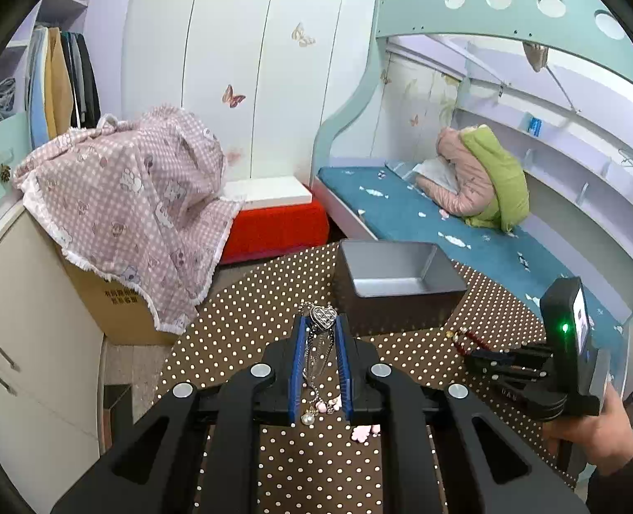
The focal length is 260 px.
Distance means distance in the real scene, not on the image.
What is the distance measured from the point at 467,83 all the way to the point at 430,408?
2283 mm

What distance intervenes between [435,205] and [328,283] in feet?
4.065

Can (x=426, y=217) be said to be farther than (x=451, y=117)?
No

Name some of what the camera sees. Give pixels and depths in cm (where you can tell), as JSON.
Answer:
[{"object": "bracelet", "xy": [464, 337]}, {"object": "silver chain necklace", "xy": [323, 315]}, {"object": "carton", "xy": [121, 303], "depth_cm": 73.6}]

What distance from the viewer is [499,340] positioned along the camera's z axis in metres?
0.275

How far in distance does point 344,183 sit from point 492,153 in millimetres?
894

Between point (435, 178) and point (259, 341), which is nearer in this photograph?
point (259, 341)

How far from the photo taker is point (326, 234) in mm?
1446

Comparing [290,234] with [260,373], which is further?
[290,234]

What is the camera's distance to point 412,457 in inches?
1.53

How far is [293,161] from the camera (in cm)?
146.4

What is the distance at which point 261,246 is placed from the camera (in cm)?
131.0

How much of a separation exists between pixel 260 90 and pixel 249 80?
90 millimetres

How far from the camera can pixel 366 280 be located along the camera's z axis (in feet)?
1.147

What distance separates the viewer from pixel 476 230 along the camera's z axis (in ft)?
3.826

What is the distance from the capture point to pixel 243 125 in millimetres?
1214

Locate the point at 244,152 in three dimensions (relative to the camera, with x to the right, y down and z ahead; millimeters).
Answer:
(-409, -592, 1316)

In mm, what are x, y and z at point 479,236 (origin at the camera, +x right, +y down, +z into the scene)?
(848, -108, 1121)
